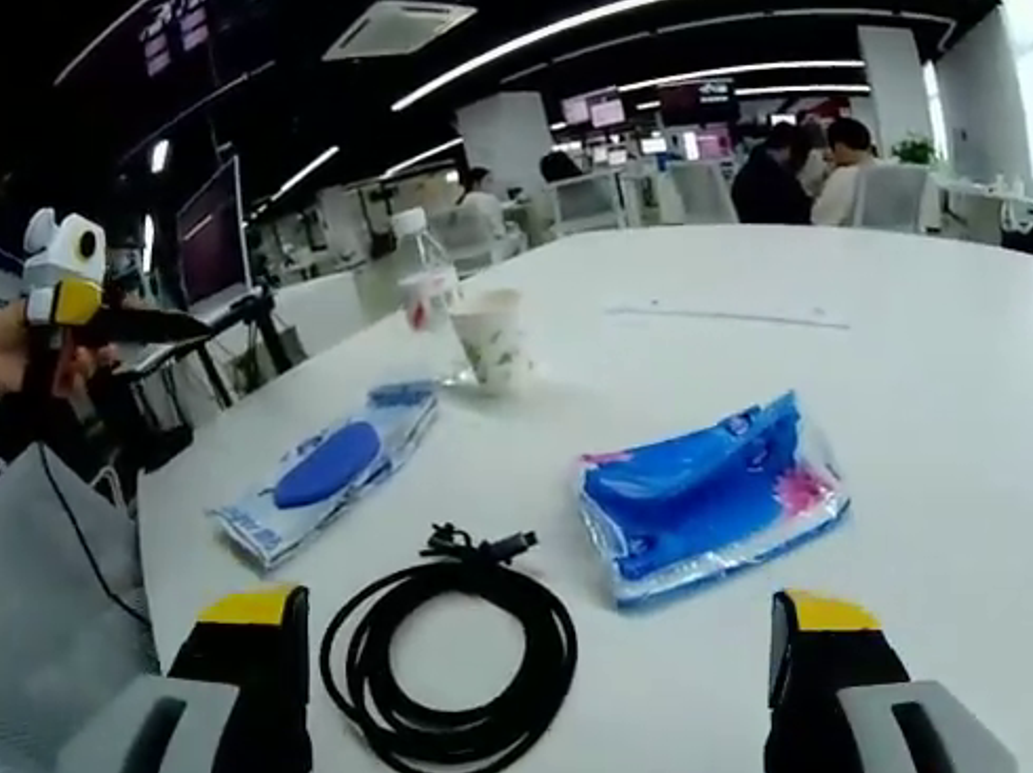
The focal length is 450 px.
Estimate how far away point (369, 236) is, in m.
4.88
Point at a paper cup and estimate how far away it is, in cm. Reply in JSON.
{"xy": [488, 329], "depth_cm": 35.7}
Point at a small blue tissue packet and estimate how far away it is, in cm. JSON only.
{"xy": [690, 508], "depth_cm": 20.5}
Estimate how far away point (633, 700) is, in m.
0.14
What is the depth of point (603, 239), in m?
1.01
